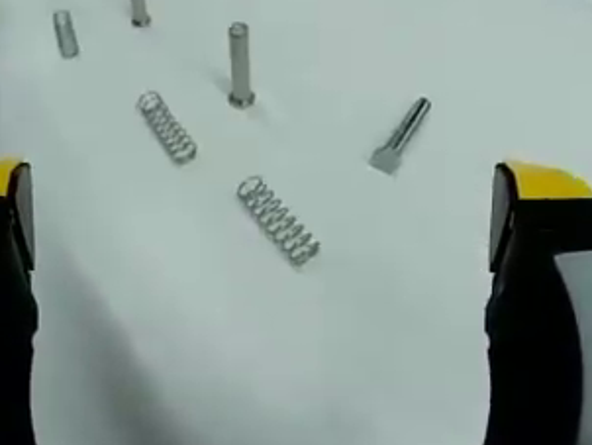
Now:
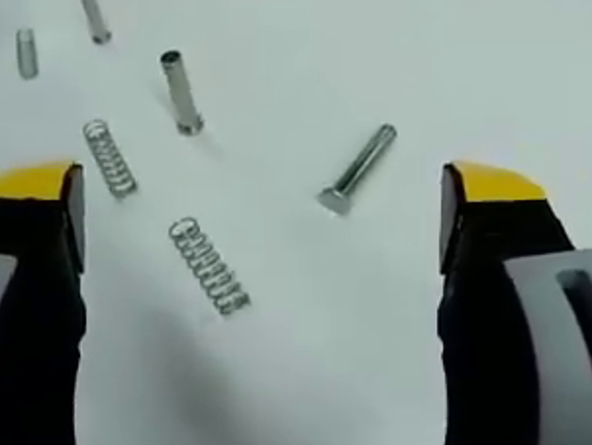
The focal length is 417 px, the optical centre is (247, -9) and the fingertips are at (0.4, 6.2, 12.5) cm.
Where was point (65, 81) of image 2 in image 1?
[107, 60]
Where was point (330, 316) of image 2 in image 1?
[390, 260]
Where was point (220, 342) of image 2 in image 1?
[292, 287]
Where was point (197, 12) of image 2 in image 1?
out of view
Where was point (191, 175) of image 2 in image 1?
[249, 142]
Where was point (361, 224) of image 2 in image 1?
[406, 182]
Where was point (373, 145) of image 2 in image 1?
[413, 115]
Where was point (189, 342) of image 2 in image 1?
[264, 291]
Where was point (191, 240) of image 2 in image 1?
[259, 197]
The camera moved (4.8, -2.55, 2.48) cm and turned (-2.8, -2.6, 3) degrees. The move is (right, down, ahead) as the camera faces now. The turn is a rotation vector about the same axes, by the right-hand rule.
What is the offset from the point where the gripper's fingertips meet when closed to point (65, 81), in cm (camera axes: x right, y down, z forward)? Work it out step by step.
Match in image 1: (107, 60)
Lens distortion: too large to triangulate
Depth ≈ 28.9 cm
Right of the camera ≈ -13.8 cm
Down from the camera ≈ 6.8 cm
Offset = (right, down, depth) − fingertips = (-13.8, 6.8, 28.9) − (0.4, 6.2, 12.5) = (-14.2, 0.6, 16.4) cm
Between the fingers? no
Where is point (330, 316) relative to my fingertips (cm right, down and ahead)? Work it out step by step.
Match in image 1: (390, 260)
Lens distortion: too large to triangulate
Depth ≈ 13.9 cm
Right of the camera ≈ 3.6 cm
Down from the camera ≈ 14.3 cm
Offset = (right, down, depth) − fingertips = (3.6, 14.3, 13.9) − (0.4, 6.2, 12.5) = (3.2, 8.1, 1.4) cm
Between the fingers? no
